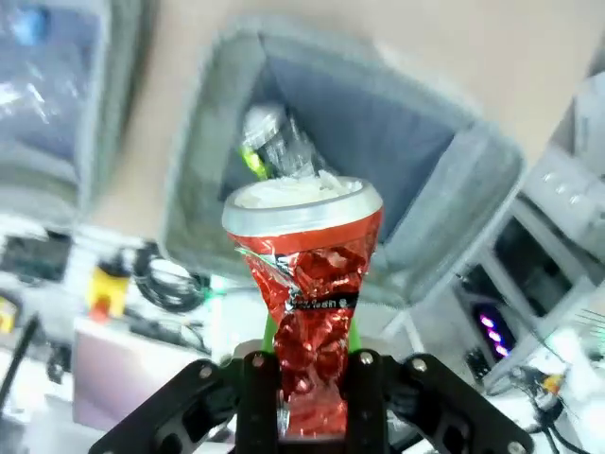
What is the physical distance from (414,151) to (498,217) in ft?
0.35

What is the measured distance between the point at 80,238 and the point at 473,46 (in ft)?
2.09

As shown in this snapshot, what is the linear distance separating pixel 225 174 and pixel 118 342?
1.646 ft

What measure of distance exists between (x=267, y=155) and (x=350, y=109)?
9.4 centimetres

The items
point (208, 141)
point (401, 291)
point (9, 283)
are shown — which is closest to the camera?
point (208, 141)

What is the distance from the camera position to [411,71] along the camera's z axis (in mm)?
286

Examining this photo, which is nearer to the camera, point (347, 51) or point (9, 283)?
point (347, 51)

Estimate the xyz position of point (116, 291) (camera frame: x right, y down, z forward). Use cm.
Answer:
(-32.9, 10.1, 53.7)

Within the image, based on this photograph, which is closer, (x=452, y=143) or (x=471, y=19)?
(x=471, y=19)

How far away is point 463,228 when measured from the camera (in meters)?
0.32

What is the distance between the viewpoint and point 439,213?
35.3cm

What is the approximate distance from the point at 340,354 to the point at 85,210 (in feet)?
0.82

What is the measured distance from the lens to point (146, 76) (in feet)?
0.87

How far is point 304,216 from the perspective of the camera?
0.11 metres

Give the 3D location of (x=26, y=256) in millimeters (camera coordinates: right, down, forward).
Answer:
(-448, 37, 427)

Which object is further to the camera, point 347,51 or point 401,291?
point 401,291

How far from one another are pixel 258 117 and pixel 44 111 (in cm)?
22.5

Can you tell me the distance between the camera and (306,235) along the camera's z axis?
10.7 cm

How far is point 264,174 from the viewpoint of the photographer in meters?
0.28

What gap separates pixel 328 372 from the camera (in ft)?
0.38

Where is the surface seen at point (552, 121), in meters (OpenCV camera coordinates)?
(0.304, -0.137, 0.324)

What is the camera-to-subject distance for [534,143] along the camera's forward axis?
340 mm

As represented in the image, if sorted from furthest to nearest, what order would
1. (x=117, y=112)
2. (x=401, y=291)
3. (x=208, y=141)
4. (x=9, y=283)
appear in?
(x=9, y=283) > (x=401, y=291) > (x=208, y=141) > (x=117, y=112)
